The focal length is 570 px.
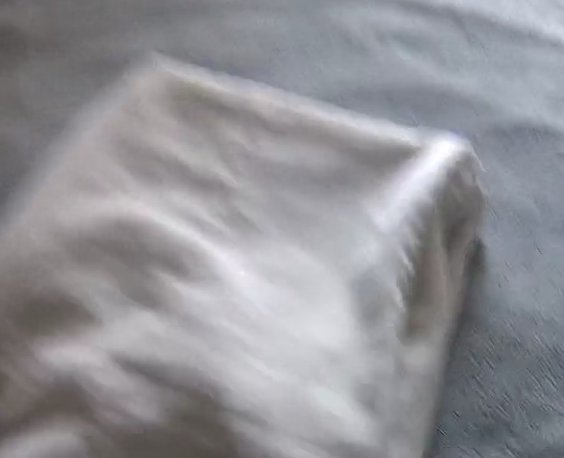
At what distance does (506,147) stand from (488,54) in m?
0.129

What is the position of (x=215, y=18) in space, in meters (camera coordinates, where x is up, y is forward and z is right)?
(0.177, 0.453, -0.056)

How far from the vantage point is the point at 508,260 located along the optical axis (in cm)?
27.5

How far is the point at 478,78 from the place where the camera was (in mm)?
400

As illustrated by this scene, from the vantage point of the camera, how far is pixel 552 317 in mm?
251

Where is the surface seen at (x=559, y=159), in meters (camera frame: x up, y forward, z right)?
(0.052, 0.338, 0.176)

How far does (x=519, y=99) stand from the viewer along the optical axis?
1.263ft

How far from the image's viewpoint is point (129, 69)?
39.6 cm

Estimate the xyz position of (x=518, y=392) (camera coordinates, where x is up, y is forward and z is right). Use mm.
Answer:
(-67, 224, 102)

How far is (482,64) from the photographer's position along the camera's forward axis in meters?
0.417

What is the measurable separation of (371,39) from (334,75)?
0.068 metres

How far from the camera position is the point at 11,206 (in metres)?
0.299

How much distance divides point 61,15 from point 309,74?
253 mm

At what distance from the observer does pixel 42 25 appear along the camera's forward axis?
0.464 meters

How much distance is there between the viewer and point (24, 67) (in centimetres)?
41.1

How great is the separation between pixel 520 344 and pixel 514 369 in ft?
0.046
